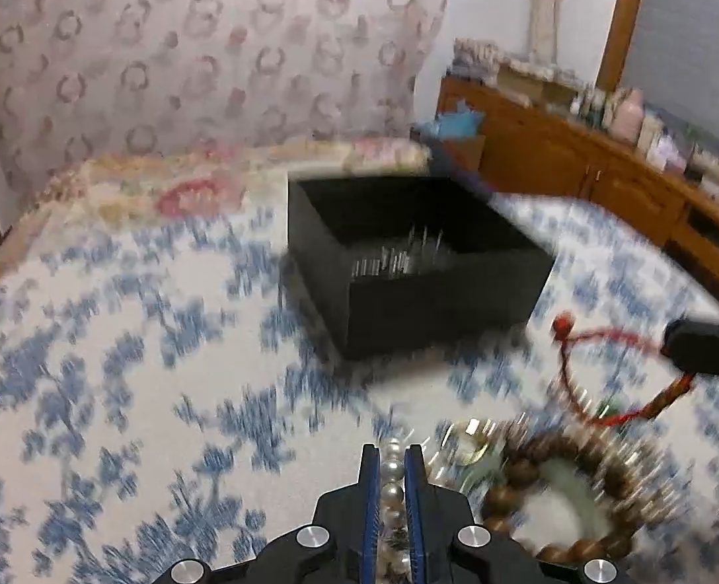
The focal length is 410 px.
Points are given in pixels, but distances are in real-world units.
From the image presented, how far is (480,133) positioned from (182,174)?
1.430 metres

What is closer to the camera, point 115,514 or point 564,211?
point 115,514

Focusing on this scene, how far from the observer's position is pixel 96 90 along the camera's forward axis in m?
1.443

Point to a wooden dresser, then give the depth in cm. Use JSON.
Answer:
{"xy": [624, 185], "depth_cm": 121.7}

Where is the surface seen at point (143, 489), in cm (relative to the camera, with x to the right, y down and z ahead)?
(-9.5, 7.9, 14.1)

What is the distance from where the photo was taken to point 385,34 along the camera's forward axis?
1813 mm

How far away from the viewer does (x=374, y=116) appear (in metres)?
2.095

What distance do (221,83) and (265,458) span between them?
200.3 cm

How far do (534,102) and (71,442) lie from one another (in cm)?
193.3

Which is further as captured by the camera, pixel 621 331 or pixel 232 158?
pixel 232 158

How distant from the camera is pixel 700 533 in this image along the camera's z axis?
0.420 feet

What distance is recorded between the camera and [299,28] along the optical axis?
66.10 inches

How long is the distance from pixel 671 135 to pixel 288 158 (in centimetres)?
157.3

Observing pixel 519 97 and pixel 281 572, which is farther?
pixel 519 97

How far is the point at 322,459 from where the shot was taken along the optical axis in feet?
0.537

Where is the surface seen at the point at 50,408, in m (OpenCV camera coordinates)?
(-0.168, 0.053, 0.165)

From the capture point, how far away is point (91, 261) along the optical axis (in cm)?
27.3

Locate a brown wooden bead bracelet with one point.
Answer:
(571, 489)

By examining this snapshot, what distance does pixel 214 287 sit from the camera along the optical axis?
25.5 cm

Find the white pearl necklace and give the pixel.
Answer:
(392, 502)
